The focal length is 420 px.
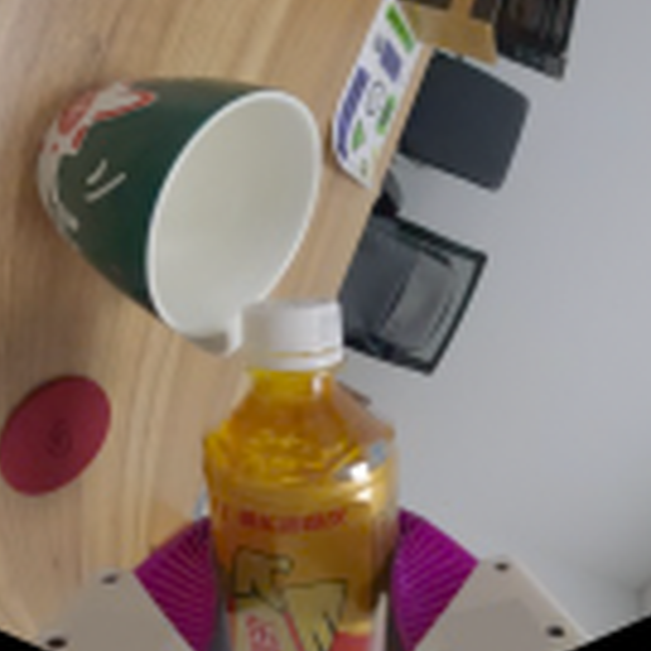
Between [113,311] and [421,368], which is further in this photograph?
[421,368]

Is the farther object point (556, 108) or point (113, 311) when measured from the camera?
point (556, 108)

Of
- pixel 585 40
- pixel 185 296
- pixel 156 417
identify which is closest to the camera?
pixel 185 296

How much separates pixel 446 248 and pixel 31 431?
3.884 feet

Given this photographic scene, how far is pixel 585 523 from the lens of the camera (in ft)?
4.695

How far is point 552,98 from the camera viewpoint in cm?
121.4

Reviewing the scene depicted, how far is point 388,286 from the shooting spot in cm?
111.2

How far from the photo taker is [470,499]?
5.442ft

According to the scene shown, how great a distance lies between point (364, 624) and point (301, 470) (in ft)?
0.184

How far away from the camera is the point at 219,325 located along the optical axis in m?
0.155

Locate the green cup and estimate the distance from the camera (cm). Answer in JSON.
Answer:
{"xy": [195, 200], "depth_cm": 16.7}

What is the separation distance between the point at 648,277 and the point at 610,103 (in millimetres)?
661

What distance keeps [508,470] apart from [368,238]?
1.156 meters

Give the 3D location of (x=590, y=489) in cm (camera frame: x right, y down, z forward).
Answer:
(112.5, 67.4, 140.9)

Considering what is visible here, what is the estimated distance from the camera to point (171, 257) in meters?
0.166

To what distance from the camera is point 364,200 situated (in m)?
0.486

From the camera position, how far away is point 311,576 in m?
0.092

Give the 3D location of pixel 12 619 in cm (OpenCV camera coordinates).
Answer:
(-26.3, 24.6, 20.3)
